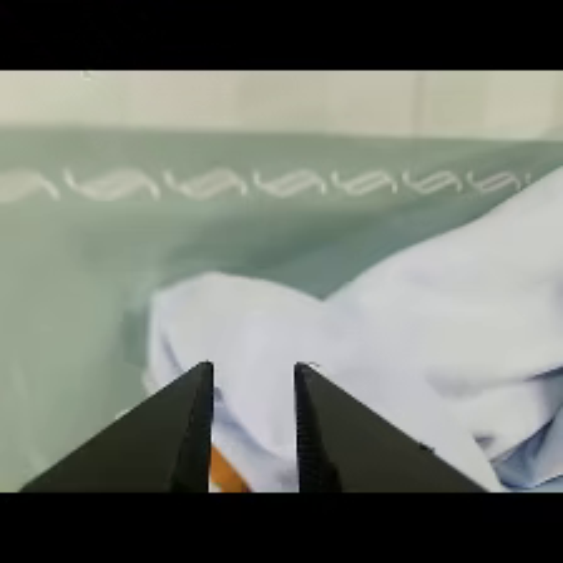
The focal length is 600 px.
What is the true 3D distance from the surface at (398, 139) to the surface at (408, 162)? Around 1.1 centimeters.
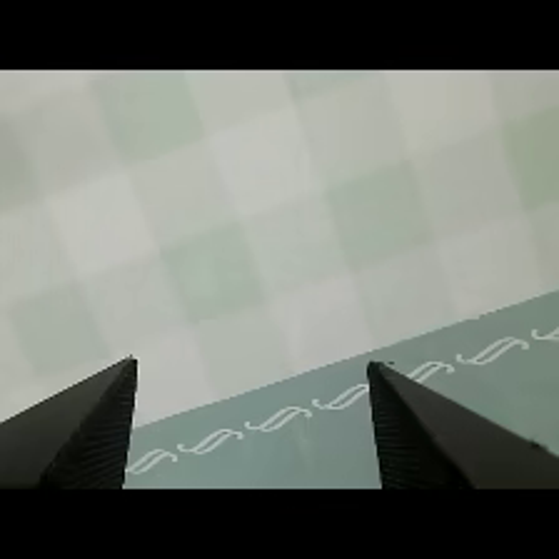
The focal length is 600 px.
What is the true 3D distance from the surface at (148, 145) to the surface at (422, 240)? Around 12.7 centimeters.
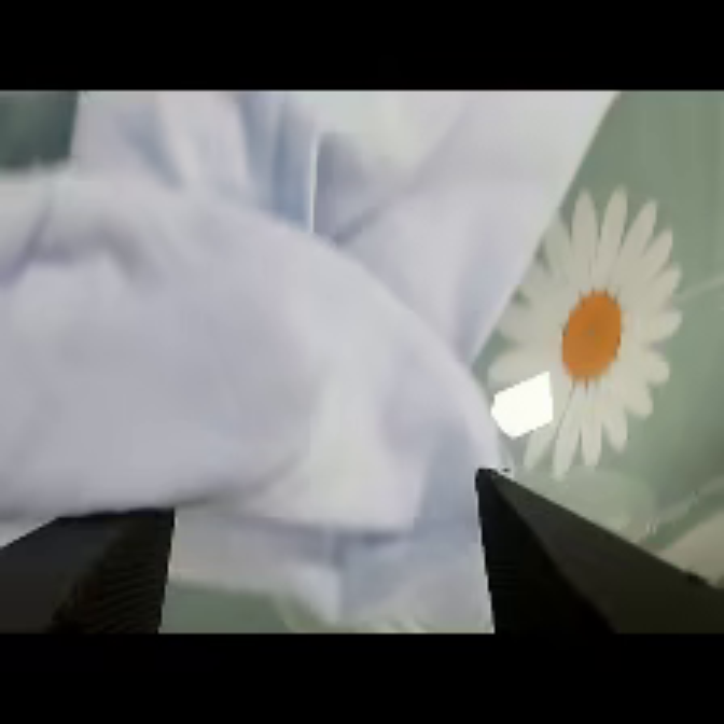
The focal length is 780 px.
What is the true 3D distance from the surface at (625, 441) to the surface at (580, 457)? Around 3.1 centimeters.
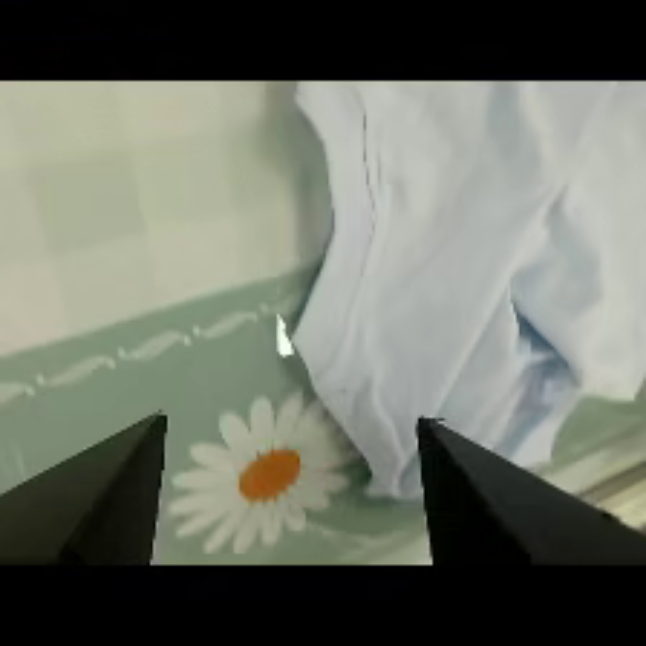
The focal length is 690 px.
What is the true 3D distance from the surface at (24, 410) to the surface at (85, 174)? Around 10.6 centimeters.
